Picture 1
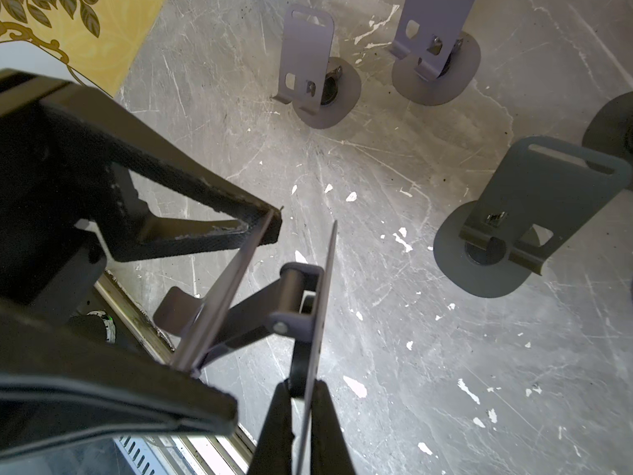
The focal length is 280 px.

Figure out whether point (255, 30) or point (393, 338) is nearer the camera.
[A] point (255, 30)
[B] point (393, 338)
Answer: [B]
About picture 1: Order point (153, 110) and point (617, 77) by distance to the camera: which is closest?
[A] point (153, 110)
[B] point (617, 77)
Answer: [B]
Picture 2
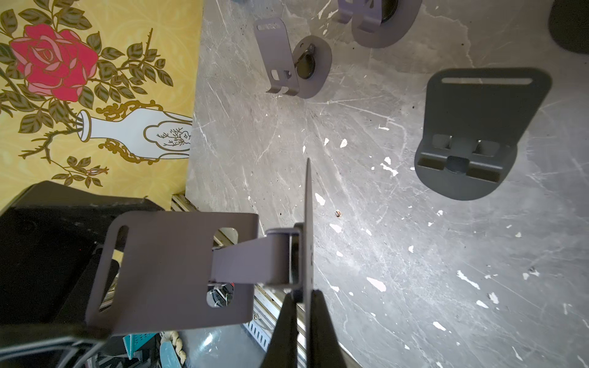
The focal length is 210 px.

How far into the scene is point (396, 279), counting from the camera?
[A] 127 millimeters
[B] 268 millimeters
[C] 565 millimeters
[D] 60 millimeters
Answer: [B]
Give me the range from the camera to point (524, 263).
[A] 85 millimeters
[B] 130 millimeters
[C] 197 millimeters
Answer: [C]
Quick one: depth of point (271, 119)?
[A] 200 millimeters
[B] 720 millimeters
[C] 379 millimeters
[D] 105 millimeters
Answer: [C]
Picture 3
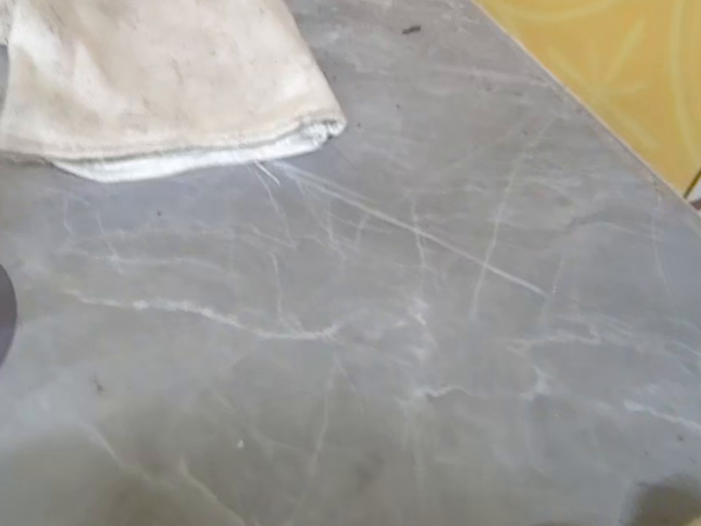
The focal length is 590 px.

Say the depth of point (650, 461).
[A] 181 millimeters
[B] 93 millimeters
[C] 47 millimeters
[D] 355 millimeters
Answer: [A]
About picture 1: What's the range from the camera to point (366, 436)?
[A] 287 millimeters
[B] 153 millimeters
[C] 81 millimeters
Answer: [A]
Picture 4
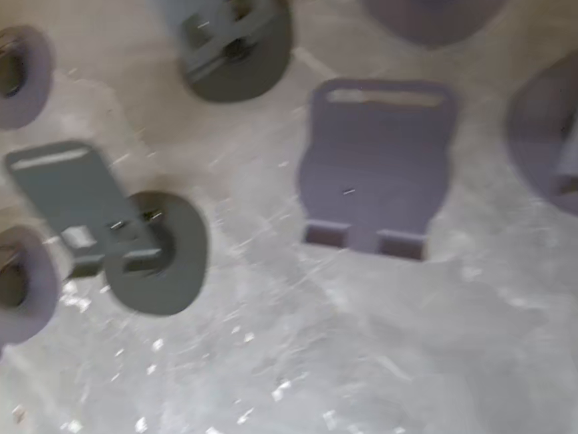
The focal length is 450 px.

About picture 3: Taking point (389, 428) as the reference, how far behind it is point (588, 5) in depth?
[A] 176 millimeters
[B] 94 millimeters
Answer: [A]
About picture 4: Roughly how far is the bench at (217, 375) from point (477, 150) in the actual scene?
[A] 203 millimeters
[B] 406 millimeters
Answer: [A]
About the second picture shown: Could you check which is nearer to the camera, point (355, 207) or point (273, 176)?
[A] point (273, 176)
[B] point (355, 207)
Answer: [B]
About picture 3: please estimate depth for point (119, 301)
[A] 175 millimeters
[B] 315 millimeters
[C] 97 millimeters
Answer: [A]
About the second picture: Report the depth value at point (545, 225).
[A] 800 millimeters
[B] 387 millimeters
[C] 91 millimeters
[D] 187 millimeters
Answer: [D]
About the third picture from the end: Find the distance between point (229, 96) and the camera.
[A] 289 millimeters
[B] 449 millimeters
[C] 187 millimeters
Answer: [B]
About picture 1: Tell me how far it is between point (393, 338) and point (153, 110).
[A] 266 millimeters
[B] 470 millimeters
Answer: [B]
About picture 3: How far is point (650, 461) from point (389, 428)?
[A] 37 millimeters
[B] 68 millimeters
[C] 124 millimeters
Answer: [B]
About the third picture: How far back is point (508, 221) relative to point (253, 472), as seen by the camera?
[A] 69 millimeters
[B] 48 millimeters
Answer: [A]
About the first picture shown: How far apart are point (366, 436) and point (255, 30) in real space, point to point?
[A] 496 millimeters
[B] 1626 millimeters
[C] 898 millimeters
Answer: [A]
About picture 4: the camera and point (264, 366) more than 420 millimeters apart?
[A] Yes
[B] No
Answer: [B]
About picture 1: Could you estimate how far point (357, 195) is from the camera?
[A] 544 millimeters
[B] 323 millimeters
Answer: [B]
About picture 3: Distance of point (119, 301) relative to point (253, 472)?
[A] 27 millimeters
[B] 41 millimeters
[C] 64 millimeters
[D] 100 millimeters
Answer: [C]
